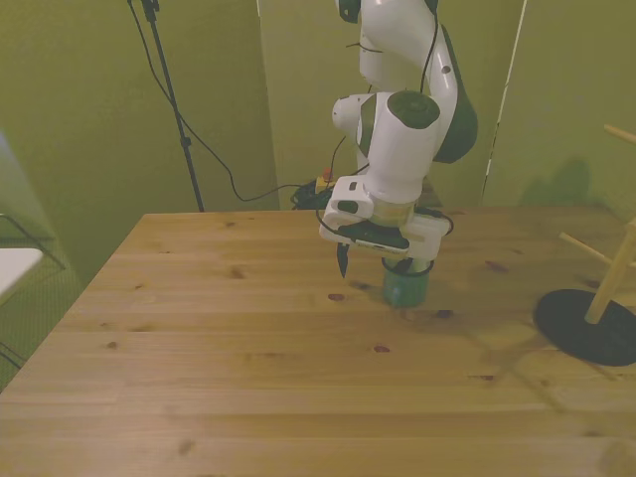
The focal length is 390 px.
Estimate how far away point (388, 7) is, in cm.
63.1
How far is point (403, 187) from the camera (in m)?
0.534
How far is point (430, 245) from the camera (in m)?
0.619
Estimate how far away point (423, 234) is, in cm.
60.6
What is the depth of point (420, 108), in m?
0.484
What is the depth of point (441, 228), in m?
0.608
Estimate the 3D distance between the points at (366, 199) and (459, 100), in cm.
20.3
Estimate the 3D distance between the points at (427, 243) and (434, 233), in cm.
2.5
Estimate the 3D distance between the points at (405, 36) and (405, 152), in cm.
27.5
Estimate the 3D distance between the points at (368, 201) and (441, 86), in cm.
22.9
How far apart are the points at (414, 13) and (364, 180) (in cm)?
29.7
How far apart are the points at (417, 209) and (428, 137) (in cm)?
13.7
